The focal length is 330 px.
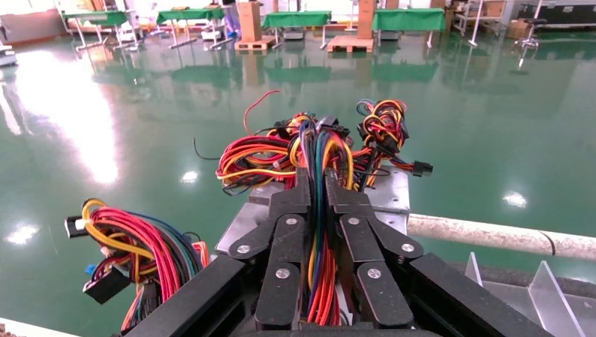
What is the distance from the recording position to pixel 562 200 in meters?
1.91

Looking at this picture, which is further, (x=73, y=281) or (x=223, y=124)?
(x=223, y=124)

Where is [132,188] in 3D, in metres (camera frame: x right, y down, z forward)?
(-1.103, 0.131, 2.158)

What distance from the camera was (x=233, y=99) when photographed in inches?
148.25

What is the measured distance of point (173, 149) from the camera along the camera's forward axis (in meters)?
2.65

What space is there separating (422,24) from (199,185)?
5091 mm

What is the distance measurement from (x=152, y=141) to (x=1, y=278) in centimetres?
153.3

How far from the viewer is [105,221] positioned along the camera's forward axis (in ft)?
0.65

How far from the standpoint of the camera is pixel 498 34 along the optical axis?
249.54 inches

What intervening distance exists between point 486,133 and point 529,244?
8.986 ft

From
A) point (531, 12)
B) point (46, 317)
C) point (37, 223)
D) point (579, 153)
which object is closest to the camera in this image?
point (46, 317)

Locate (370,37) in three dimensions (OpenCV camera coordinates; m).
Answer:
(1.310, -2.365, 5.992)

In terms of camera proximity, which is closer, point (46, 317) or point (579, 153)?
point (46, 317)

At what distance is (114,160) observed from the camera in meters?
2.51

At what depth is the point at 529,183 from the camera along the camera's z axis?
81.72 inches

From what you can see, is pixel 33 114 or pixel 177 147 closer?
pixel 177 147

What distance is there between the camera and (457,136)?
271.5cm

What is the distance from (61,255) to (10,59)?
6312 mm

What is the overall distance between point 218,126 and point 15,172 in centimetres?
156.9

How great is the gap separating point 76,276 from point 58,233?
424 millimetres

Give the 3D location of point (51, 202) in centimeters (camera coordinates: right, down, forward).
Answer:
(-154.6, 21.2, 201.2)

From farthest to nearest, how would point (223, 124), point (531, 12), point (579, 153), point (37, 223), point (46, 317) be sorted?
point (531, 12)
point (223, 124)
point (579, 153)
point (37, 223)
point (46, 317)

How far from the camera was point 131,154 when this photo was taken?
258.8 cm
